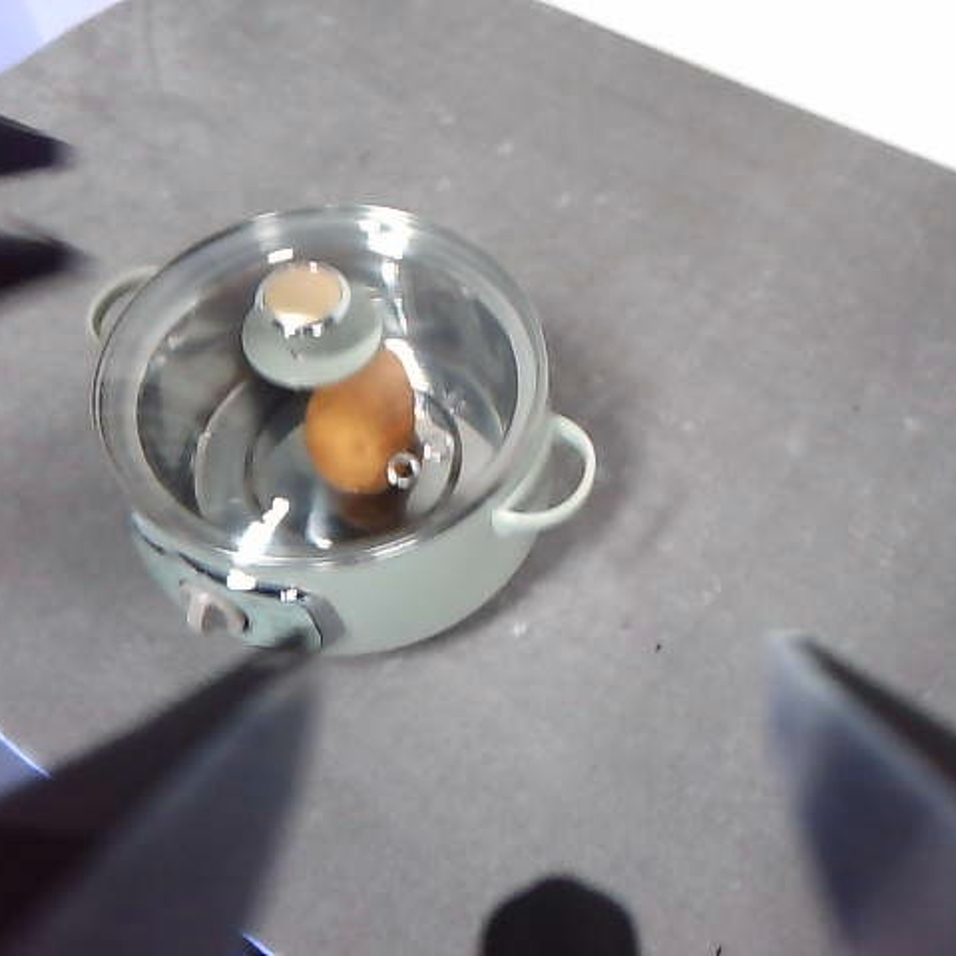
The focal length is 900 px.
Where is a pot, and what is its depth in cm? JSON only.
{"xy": [413, 600], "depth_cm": 47.4}
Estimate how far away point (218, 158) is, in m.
0.767
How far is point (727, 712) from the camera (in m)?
0.531
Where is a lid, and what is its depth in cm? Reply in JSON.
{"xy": [473, 339], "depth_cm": 54.1}
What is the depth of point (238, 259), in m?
0.530
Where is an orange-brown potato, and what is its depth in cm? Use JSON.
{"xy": [361, 427], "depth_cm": 50.2}
